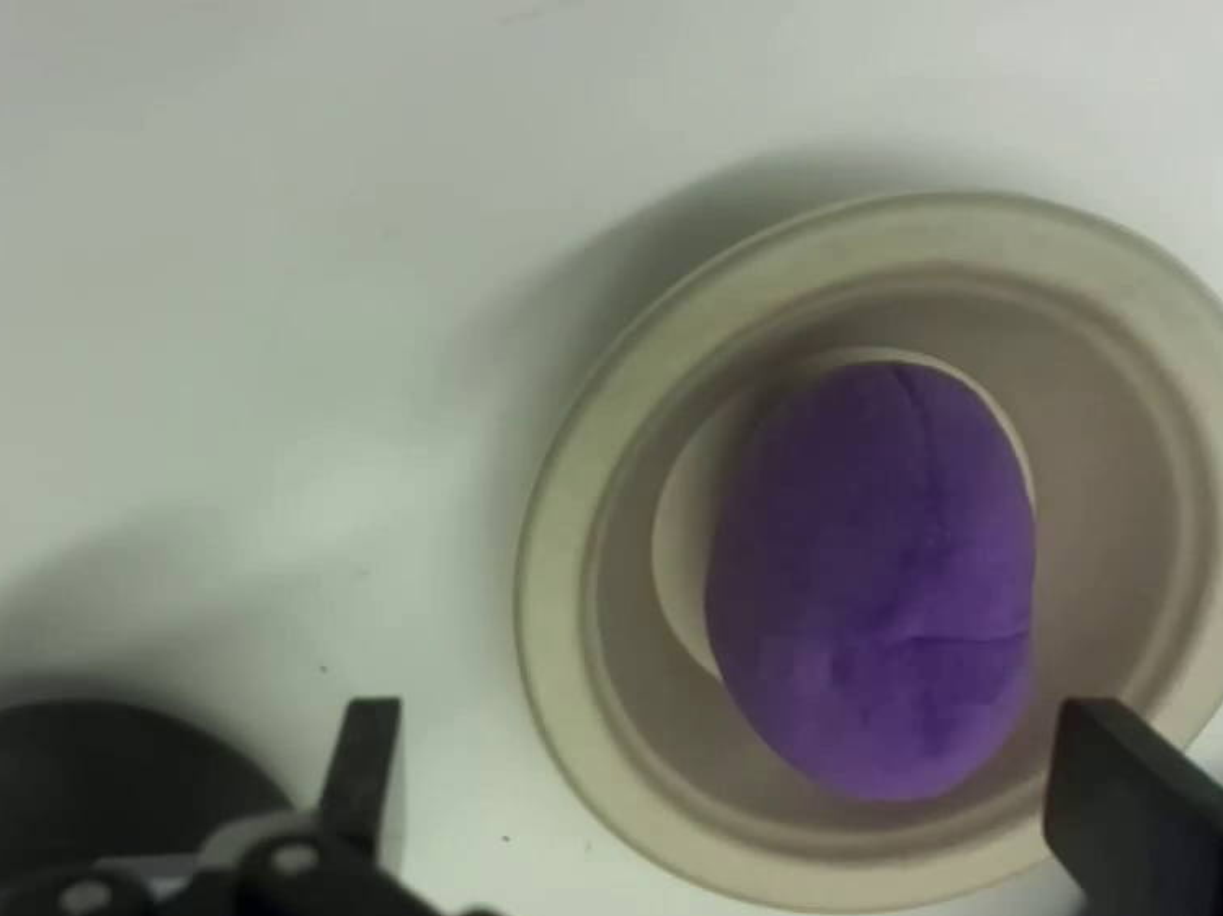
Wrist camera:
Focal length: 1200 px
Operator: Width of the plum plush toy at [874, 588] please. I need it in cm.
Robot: 6.2 cm.
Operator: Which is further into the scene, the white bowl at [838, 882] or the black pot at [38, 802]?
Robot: The white bowl.
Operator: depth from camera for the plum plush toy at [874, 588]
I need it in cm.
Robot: 21.7 cm.
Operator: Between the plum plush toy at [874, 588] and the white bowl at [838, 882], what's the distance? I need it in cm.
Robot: 9.4 cm.
